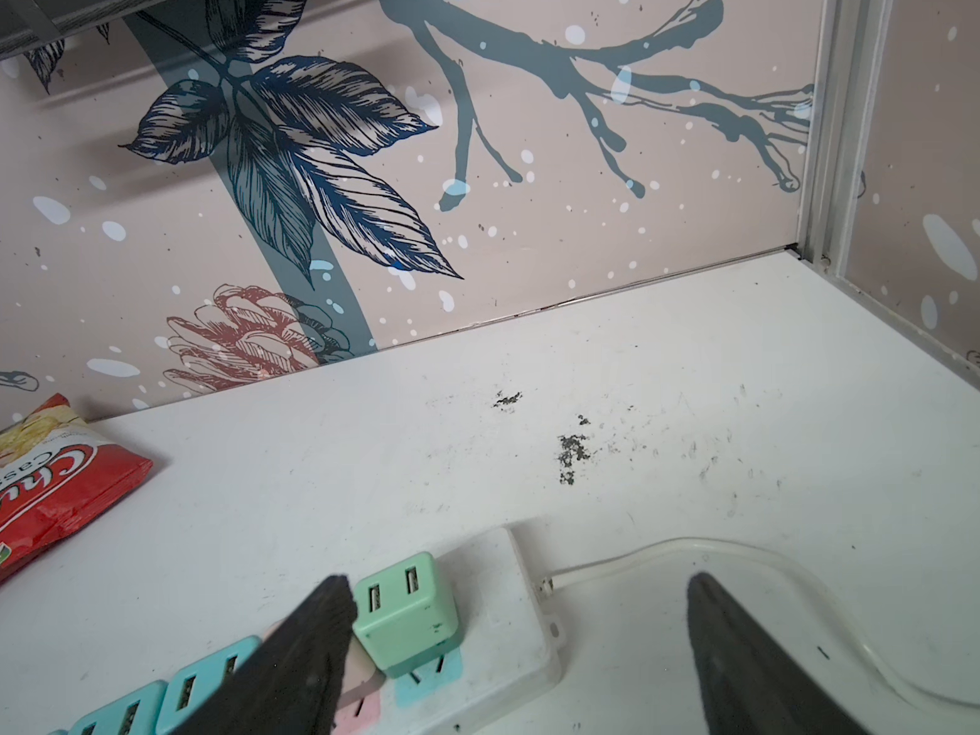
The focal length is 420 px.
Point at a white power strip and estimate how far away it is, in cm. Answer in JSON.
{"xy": [510, 663], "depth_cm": 20.4}
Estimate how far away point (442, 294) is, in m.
0.552
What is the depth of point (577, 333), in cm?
46.1
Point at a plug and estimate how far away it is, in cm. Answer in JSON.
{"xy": [405, 629], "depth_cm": 19.3}
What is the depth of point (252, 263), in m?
0.526
